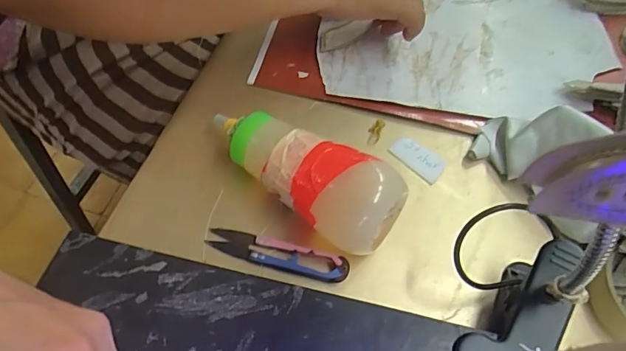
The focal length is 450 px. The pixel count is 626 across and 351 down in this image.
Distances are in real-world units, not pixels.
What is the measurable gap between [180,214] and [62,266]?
0.271 ft

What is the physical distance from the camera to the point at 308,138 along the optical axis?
0.32 meters

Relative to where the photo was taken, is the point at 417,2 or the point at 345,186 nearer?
the point at 345,186

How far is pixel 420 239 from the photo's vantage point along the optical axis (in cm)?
34.1

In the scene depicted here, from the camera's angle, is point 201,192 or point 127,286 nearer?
point 127,286

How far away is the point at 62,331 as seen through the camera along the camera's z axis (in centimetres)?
19.9

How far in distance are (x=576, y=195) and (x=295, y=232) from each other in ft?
0.71

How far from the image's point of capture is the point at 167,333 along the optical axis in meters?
0.26

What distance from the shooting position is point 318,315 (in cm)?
27.5

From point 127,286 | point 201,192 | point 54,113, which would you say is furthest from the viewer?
point 54,113

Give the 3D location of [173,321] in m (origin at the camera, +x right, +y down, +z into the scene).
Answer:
(-0.082, 0.086, 0.267)

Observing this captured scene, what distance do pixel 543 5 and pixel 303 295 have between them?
461 millimetres

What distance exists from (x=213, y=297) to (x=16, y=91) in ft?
1.21

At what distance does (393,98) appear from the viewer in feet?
1.36

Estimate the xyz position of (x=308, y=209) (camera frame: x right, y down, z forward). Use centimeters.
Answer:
(-0.3, 2.3, 30.3)

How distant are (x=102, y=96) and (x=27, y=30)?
88 millimetres

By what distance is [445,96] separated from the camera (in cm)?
42.7

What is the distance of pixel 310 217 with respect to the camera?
30.5 cm

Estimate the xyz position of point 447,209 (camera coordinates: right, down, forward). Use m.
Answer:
(0.107, 0.027, 0.360)

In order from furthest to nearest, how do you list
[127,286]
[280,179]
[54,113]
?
[54,113], [280,179], [127,286]

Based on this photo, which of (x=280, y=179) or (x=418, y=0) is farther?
(x=418, y=0)

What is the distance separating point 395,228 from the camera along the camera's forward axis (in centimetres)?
34.4

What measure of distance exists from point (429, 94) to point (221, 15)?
204 mm
